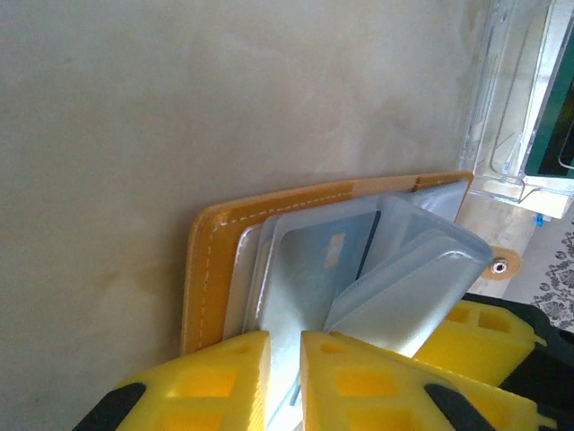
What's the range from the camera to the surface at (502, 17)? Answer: about 14.7 centimeters
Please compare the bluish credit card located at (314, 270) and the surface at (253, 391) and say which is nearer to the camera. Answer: the surface at (253, 391)
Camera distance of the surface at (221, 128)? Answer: about 7.1 centimeters
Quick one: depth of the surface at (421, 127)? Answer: about 13.4 centimeters
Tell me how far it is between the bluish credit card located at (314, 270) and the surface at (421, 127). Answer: about 7.5 centimeters
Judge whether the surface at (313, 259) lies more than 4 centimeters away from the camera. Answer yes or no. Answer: yes
